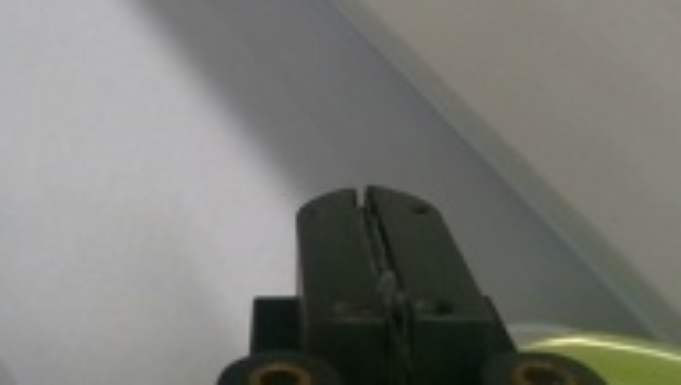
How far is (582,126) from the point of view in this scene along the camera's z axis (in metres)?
0.176

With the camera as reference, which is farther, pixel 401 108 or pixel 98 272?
pixel 401 108

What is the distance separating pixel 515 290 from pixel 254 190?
0.207 feet

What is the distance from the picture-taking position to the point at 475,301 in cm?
8.5

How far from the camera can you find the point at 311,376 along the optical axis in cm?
7.3

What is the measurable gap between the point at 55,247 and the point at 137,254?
0.064 feet

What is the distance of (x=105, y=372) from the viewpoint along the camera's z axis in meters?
0.161

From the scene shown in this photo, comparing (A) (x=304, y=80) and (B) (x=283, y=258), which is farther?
(A) (x=304, y=80)

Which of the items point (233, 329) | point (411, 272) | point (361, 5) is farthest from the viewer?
point (361, 5)

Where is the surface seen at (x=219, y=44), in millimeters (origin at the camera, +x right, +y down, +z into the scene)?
(-32, -39, 202)

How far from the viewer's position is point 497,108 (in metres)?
0.177

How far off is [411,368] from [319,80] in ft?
0.414

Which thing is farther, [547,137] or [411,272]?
[547,137]

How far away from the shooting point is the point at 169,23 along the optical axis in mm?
205

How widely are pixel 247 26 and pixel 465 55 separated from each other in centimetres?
5.9

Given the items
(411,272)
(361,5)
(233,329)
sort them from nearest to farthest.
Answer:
(411,272) → (233,329) → (361,5)

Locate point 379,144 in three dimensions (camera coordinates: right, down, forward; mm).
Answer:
(9, -11, 188)

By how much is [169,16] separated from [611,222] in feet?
0.403

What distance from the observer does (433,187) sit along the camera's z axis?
0.600 feet

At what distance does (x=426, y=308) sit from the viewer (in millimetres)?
83

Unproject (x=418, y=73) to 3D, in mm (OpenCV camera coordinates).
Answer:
(18, -28, 186)

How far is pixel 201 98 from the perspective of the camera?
0.637ft
